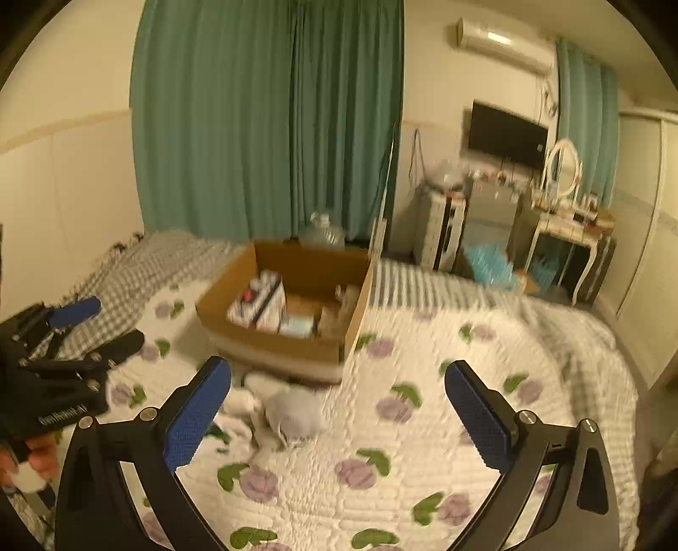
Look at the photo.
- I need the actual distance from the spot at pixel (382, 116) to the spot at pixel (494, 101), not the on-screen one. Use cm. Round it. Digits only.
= 96
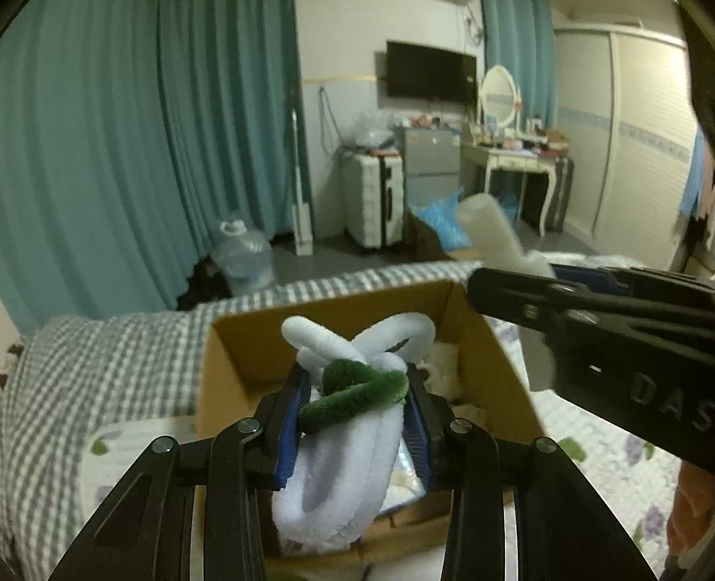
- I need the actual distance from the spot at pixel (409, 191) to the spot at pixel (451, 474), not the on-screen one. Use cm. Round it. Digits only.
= 173
